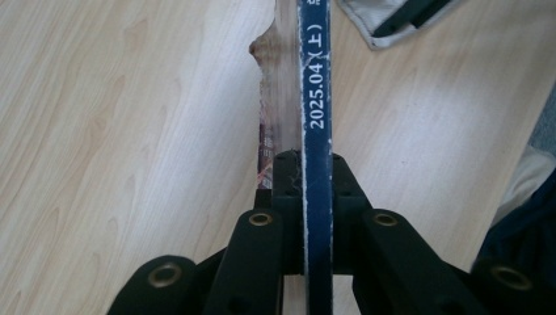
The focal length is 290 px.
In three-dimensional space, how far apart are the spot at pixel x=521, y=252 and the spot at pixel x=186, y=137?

Around 42.1 cm.

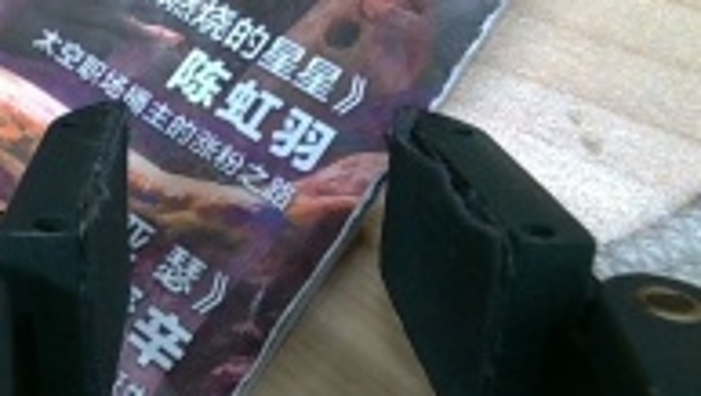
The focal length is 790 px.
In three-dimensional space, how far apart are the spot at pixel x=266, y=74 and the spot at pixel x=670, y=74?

Around 6.1 cm.

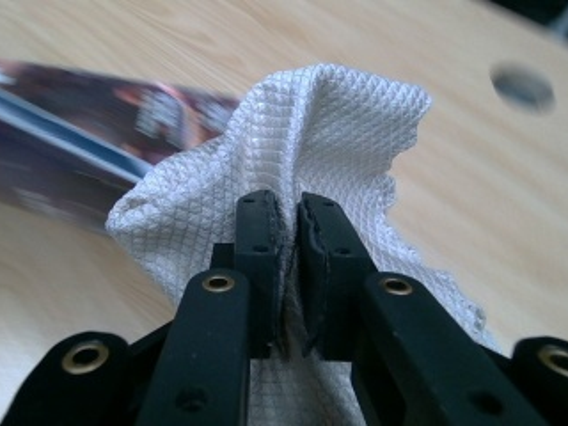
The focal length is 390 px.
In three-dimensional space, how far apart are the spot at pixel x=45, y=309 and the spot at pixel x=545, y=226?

Around 30.2 cm.

